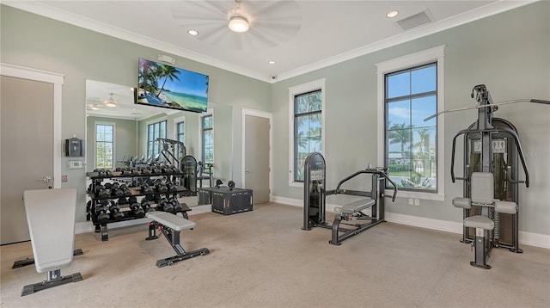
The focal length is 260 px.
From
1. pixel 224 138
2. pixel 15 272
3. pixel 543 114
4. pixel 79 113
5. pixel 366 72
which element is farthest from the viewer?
pixel 224 138

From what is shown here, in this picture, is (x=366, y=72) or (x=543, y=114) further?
(x=366, y=72)

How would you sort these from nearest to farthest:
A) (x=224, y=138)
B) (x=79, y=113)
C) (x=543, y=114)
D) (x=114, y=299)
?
(x=114, y=299)
(x=543, y=114)
(x=79, y=113)
(x=224, y=138)

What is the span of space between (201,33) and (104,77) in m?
2.81

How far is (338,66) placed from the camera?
6.47 m

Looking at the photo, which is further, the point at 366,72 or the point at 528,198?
the point at 366,72

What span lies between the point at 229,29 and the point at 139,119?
364 cm

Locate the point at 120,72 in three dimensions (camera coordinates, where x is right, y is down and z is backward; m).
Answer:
(-3.03, -1.60, -5.12)

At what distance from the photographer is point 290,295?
255cm

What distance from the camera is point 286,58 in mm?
6480

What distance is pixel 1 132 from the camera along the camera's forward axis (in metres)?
4.00

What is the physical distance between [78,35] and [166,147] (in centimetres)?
268

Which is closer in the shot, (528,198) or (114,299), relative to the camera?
(114,299)

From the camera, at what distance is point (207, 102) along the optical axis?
643cm

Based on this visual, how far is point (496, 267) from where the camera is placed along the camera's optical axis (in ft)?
10.5

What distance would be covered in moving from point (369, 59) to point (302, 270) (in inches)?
191

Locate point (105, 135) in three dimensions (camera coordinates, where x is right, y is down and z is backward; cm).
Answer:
(-353, -38, -541)

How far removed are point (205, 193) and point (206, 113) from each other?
6.68ft

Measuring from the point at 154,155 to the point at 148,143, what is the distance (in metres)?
0.32

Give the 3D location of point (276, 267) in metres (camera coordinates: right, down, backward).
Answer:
(0.02, 1.40, -3.19)

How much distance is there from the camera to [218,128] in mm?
6953

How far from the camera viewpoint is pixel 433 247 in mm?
3916

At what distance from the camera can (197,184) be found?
659 centimetres
